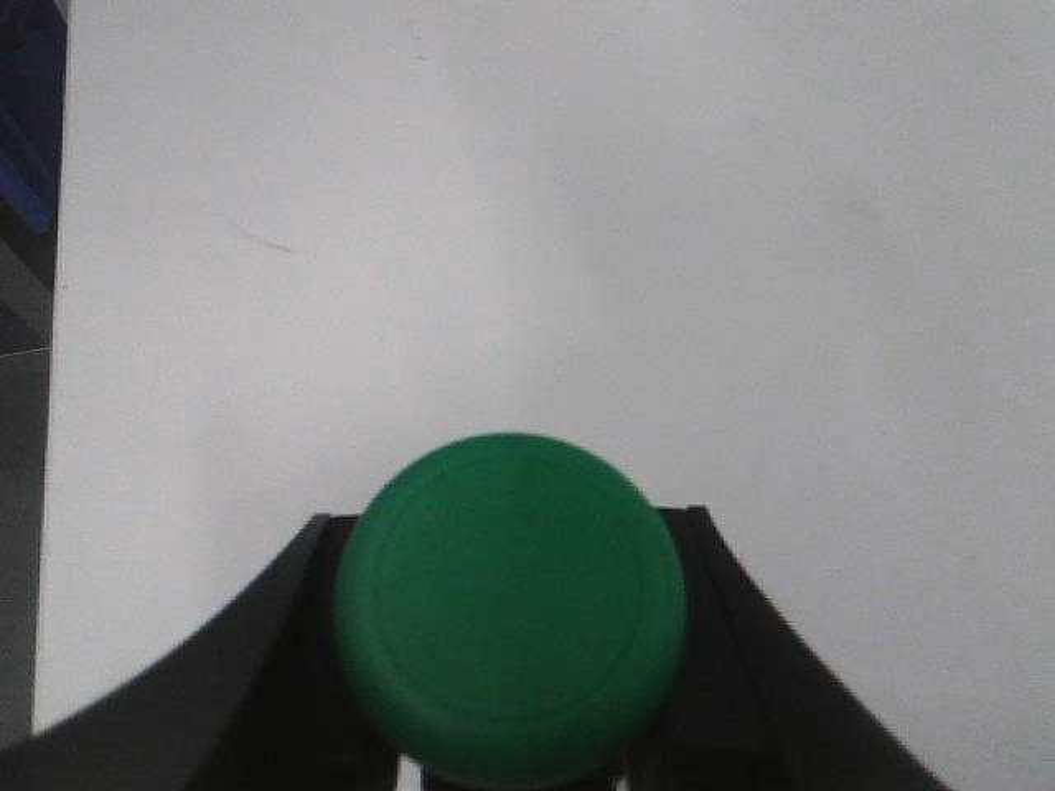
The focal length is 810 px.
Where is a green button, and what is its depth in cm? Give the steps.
Pixel: (511, 589)
Endpoints: (337, 611), (684, 611)
Span in the image = 684 - 337 = 347 px
Physical span ~ 3.4 cm
Distance from the camera = focal length * physical span / span in the image = 810 * 3.4 / 347 = 7.9 cm
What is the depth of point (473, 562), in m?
0.083
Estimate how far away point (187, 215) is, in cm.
20.2
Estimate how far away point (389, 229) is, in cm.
20.1
